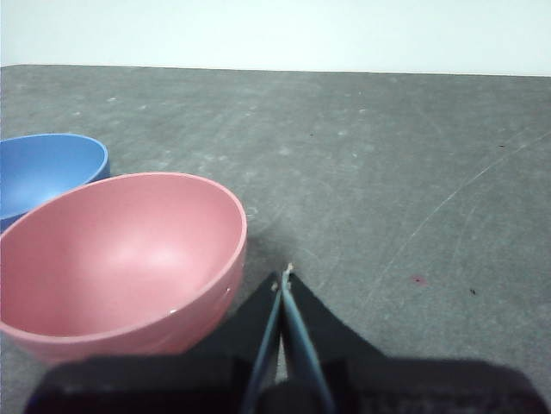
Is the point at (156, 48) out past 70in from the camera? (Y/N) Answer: N
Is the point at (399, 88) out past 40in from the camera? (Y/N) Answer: N
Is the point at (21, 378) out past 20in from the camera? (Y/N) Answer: N
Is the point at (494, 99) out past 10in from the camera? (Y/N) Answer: Y
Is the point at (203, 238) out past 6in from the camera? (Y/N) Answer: Y
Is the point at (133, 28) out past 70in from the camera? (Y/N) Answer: N
